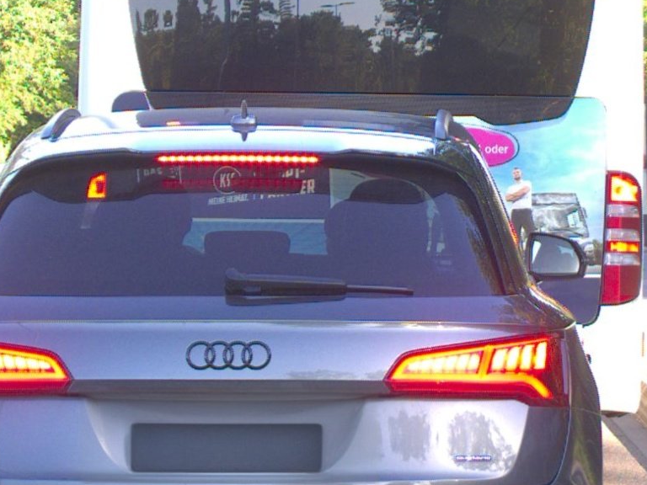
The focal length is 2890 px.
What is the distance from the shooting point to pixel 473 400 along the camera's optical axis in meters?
6.91

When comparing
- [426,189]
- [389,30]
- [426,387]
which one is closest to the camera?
[426,387]

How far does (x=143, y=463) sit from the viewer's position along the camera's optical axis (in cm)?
684

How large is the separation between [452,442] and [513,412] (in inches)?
7.6

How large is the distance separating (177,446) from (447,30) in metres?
5.94

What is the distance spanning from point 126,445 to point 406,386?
2.26 ft

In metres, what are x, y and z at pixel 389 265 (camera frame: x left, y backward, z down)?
(-0.16, -6.95, 0.05)

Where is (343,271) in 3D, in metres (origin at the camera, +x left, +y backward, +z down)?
(-0.05, -7.46, 0.08)

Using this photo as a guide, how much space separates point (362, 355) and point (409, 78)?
18.9ft

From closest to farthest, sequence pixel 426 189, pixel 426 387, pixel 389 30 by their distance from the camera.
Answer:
pixel 426 387, pixel 426 189, pixel 389 30

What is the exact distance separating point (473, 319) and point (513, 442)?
12.3 inches

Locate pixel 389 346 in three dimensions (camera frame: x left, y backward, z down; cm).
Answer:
(-16, -691, 25)

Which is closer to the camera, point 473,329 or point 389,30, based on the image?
point 473,329

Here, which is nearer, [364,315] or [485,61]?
[364,315]

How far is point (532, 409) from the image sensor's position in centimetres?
701

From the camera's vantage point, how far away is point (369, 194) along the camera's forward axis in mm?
7097

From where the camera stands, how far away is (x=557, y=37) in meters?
12.6

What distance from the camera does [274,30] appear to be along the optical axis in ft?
41.3

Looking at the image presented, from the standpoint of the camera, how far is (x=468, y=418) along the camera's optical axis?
687 centimetres

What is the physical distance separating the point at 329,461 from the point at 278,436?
135mm

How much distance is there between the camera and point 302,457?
269 inches

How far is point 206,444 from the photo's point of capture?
6849 mm
